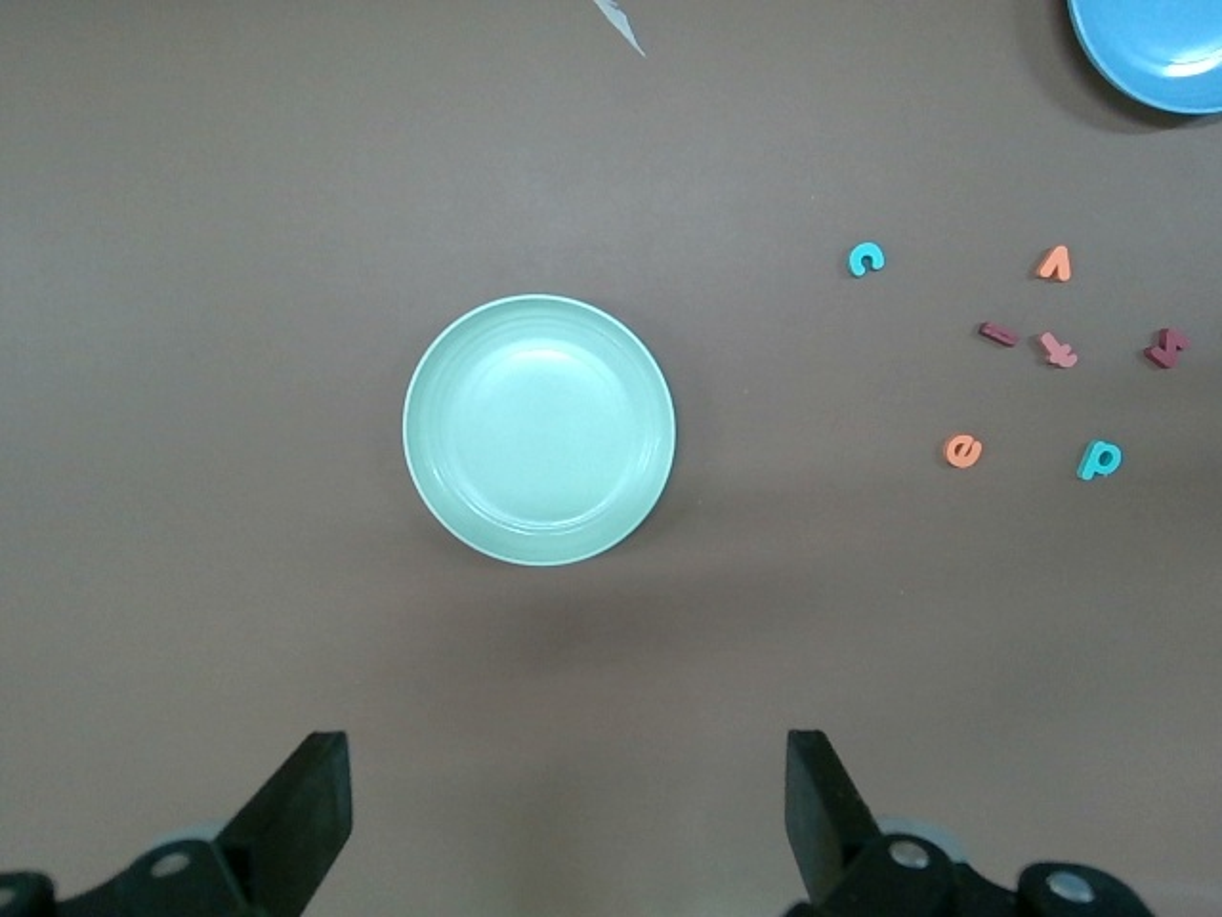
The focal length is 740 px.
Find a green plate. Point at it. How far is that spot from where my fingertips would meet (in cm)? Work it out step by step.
Where the fingertips would meet: at (570, 746), depth ≈ 16.4 cm
Green plate: at (537, 432), depth ≈ 55.5 cm
Ahead = object depth − fingertip depth = 55.5 − 16.4 = 39.1 cm
Right of the fingertips ≈ -4.9 cm
Down from the fingertips ≈ -8.8 cm
Straight-line distance = √(ahead² + right² + down²) = √(39.1² + (-4.9)² + (-8.8)²) = 40.4 cm
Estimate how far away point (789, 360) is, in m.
0.554
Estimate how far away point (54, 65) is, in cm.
51.5
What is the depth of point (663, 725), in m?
0.601
